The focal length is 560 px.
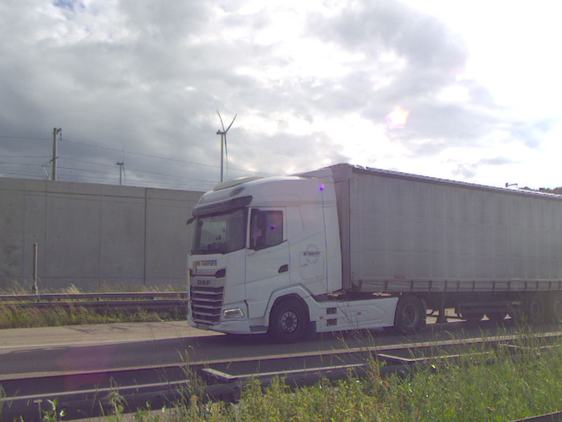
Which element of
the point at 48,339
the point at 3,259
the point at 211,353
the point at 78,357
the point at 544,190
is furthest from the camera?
the point at 3,259

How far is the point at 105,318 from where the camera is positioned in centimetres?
1790

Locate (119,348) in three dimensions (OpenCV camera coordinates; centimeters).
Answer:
(-314, 256, 1053)

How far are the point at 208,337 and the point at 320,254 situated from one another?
3.20 metres

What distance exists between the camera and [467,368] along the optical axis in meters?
4.83

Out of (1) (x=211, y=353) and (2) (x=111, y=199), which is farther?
(2) (x=111, y=199)

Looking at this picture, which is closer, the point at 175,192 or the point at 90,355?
the point at 90,355

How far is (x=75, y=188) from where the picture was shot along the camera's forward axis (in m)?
23.9

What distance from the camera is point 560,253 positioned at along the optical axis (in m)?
19.4

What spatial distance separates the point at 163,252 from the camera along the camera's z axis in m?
26.2

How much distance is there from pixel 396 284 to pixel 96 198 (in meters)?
15.0

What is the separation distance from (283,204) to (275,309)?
2358 mm

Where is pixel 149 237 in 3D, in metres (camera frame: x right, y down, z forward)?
(-6.16, 1.18, 25.82)

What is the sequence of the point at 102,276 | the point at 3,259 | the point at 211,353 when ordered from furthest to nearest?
the point at 102,276, the point at 3,259, the point at 211,353

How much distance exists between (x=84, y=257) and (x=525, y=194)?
17.2 meters

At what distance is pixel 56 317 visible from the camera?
17.0 m

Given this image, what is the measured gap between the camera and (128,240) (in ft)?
82.7

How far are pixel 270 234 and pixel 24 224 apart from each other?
41.1ft

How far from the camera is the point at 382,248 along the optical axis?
1464 centimetres

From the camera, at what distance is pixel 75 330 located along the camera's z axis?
13654 mm

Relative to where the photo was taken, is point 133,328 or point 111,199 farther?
point 111,199

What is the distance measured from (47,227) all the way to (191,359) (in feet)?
53.4

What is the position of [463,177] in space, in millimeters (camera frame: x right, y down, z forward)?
(5062, -866, 16664)
